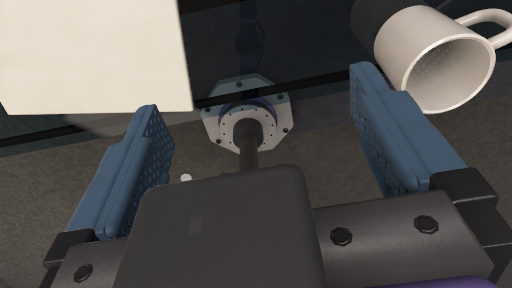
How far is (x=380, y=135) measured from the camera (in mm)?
106

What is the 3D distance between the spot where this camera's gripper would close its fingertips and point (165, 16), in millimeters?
197

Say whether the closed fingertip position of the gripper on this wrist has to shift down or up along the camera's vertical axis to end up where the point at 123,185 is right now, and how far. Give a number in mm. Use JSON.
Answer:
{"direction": "down", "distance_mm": 33}

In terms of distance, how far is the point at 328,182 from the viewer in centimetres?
156.2

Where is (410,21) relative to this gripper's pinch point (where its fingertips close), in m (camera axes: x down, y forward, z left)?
(-0.094, 0.126, -0.142)

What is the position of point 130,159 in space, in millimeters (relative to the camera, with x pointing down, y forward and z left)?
(6, 122, 50)

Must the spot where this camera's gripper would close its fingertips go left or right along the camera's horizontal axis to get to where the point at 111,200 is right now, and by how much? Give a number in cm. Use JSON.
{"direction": "left", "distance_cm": 4.9}

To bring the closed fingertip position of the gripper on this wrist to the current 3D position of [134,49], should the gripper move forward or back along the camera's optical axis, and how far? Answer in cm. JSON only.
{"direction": "forward", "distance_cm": 16.2}

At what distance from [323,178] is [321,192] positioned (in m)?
0.106

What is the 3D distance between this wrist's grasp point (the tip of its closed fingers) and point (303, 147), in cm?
126.8

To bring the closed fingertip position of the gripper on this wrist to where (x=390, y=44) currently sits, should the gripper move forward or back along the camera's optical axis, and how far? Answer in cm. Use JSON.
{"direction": "forward", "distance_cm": 13.4}

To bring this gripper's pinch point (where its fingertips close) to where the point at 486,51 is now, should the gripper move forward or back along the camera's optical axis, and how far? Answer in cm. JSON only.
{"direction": "forward", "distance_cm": 9.7}

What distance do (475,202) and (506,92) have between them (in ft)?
4.988

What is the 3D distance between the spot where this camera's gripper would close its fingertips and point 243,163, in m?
0.856

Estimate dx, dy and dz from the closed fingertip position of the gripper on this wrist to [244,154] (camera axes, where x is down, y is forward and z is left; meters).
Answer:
(0.054, 0.883, 0.038)

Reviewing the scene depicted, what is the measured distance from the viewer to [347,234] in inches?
2.63

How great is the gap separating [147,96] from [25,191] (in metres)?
1.587

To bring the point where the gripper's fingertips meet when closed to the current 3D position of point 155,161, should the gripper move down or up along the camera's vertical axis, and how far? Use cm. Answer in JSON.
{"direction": "down", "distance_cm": 2.6}

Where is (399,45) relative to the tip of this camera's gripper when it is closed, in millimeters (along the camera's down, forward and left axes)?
(-70, 120, -130)

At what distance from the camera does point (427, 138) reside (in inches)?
3.80
